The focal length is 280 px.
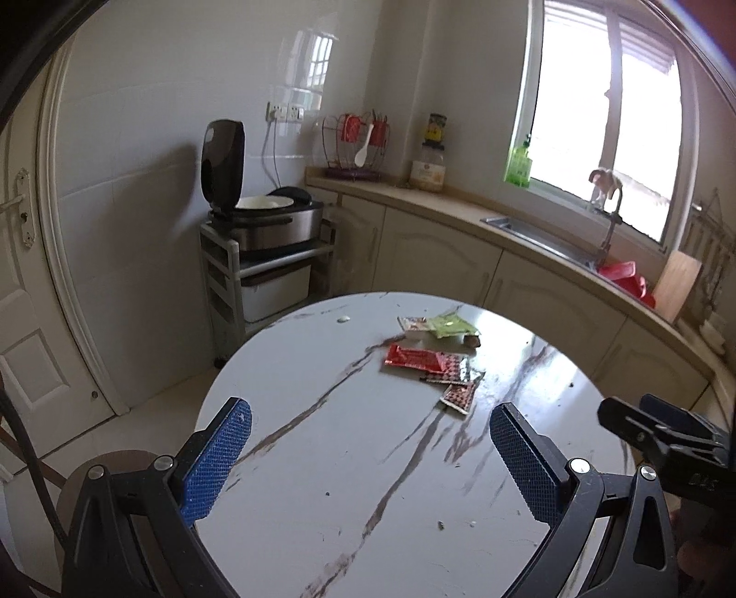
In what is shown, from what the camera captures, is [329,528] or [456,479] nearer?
[329,528]

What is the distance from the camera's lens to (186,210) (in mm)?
968

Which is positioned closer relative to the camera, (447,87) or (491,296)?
(491,296)

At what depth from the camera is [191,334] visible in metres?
1.246

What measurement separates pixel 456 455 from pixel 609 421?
187mm

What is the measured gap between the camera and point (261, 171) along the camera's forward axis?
1.134 metres

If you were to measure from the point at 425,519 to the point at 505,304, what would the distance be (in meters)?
0.827

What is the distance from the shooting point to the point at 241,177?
834 millimetres

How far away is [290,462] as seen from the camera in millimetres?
272

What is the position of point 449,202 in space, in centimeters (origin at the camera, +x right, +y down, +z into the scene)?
(36.1, -53.1, 120.9)

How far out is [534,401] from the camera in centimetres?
38.9

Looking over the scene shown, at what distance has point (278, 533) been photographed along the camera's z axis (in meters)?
0.208

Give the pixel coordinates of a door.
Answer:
(27, 322)

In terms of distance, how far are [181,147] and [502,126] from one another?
1436mm

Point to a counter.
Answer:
[460,207]

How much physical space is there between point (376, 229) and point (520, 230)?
24.78 inches

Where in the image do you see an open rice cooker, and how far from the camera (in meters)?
[258, 215], 0.919 meters

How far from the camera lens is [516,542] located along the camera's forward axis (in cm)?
21.5

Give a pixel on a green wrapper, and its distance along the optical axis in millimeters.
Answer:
(453, 325), 506 millimeters

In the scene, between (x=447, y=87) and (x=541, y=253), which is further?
(x=447, y=87)

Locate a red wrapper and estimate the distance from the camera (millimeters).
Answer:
(414, 358), 431 millimeters

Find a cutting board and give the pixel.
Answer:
(676, 285)

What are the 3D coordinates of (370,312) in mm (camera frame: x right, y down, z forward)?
(7, -21, 526)
